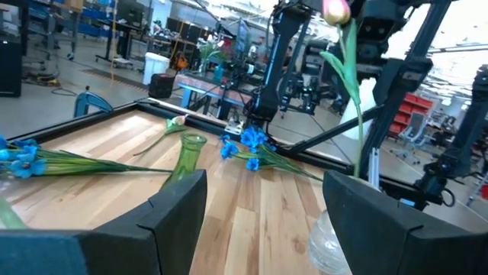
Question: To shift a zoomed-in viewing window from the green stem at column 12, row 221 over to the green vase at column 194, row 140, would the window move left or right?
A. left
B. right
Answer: B

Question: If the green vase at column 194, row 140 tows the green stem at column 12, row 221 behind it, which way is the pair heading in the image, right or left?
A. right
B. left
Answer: A

